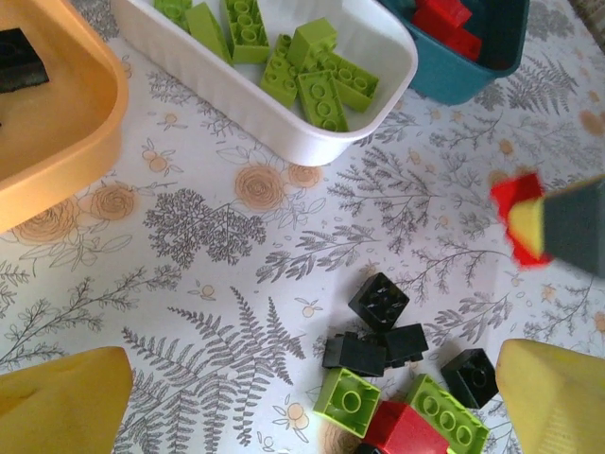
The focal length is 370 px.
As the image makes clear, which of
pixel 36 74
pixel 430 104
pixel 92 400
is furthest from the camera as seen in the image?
pixel 430 104

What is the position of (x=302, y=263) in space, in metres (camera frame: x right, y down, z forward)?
(-0.002, 0.027, 0.283)

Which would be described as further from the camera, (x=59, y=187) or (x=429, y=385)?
(x=429, y=385)

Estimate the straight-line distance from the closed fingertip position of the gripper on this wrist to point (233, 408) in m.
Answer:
0.168

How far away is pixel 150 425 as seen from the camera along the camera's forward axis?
0.216 metres

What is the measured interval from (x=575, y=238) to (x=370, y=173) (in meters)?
0.170

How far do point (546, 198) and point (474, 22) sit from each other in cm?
36.4

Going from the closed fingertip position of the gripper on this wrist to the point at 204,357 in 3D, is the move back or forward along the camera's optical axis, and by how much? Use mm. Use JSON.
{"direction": "forward", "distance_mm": 145}

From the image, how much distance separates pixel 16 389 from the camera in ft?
0.236

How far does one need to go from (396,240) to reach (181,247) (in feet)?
0.579

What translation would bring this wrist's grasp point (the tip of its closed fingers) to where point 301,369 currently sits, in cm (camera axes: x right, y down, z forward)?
(-0.5, 6.4, 16.1)

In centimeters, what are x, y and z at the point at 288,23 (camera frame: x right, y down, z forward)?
(-1.7, -20.3, 36.3)

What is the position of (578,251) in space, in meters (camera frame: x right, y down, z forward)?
(0.152, 0.013, 0.203)

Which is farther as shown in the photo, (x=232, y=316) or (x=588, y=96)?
(x=588, y=96)

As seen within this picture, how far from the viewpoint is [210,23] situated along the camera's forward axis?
0.289 metres

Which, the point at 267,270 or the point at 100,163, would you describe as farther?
the point at 267,270

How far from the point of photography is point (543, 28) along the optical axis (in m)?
0.531

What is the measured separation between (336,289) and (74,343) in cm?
17.6

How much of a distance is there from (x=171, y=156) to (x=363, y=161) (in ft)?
0.544

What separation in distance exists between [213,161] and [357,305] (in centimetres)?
15.7

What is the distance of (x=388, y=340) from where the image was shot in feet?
0.817

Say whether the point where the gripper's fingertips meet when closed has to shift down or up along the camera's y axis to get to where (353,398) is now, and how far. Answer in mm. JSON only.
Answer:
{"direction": "down", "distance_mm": 78}

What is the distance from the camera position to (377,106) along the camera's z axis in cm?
31.9

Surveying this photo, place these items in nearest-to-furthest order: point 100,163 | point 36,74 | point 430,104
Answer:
point 100,163 → point 36,74 → point 430,104

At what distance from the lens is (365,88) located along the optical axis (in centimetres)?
33.7

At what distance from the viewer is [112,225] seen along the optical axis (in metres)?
0.249

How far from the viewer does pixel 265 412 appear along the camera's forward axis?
0.780 feet
